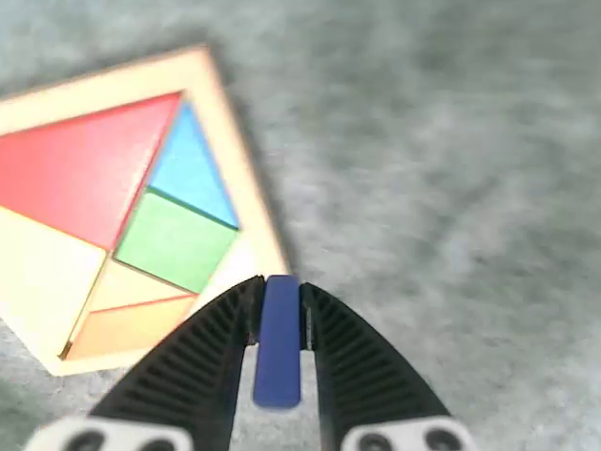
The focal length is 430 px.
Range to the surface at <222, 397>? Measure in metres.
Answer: Around 0.087 m
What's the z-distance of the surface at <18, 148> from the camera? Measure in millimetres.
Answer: Around 141 mm
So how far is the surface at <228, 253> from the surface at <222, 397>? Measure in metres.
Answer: Around 0.089 m
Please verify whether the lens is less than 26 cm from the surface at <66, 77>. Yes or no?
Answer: Yes
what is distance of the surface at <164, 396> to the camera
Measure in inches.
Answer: Around 3.3 in
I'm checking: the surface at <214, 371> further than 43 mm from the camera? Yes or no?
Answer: Yes
